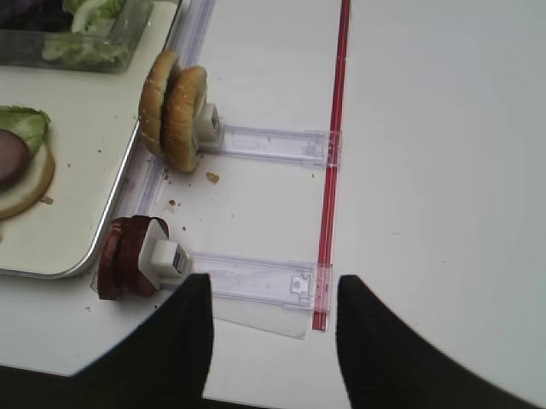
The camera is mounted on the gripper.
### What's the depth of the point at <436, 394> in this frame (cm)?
6.5cm

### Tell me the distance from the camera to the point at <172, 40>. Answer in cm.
46.9cm

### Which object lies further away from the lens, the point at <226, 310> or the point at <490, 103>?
the point at <490, 103>

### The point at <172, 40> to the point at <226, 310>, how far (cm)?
30.8cm

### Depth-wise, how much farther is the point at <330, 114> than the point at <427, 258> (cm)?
7.6cm

